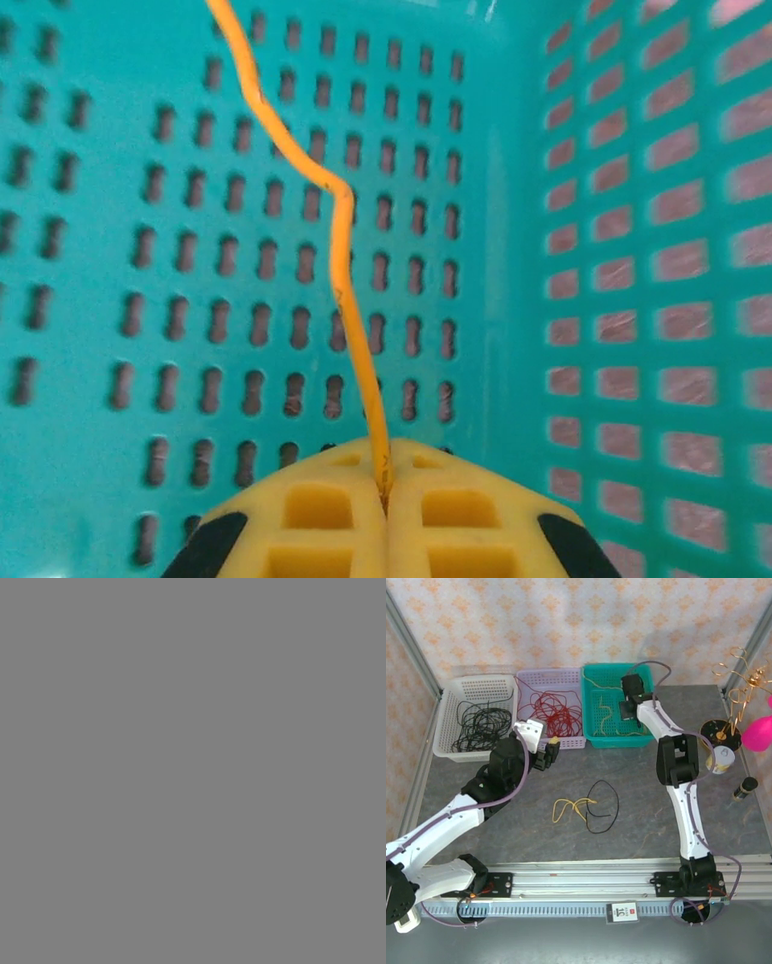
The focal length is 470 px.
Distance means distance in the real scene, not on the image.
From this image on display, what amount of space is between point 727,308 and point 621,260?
0.022 metres

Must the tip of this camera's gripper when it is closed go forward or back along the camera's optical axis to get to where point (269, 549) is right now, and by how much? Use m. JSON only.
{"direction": "back", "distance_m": 0.036}

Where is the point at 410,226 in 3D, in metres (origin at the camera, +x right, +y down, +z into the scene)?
(0.005, -0.015, 0.120)

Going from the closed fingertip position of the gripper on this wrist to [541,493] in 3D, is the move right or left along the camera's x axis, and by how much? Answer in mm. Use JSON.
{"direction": "right", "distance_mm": 32}

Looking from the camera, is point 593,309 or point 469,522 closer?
point 469,522

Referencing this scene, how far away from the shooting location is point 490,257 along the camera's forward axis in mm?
120

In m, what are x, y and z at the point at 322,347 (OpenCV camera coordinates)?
(-0.016, 0.014, 0.108)

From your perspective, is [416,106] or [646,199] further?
[416,106]

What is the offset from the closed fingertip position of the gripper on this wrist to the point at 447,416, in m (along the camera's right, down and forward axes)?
(0.013, -0.004, 0.020)

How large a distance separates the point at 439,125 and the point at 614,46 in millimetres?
44

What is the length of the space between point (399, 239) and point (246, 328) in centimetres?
4.2

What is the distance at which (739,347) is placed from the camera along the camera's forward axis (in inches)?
2.74

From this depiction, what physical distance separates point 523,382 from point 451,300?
0.084 ft

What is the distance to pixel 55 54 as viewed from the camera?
107mm

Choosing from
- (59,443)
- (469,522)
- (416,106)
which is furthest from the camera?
(416,106)

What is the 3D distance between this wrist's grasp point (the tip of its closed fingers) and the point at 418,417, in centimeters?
1.8

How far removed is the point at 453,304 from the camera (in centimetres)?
11.6

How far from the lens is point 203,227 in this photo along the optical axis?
0.107 m

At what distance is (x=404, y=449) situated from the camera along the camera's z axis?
0.085m

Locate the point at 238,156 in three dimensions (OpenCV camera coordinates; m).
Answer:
(-0.036, -0.031, 0.112)

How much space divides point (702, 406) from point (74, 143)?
13.3cm

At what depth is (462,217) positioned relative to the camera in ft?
0.396

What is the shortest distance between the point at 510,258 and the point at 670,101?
0.047 meters

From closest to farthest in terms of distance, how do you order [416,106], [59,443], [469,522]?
[469,522] < [59,443] < [416,106]

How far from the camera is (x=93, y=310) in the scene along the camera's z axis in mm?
99

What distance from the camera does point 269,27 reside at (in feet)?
0.390

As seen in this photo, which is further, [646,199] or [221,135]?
[221,135]
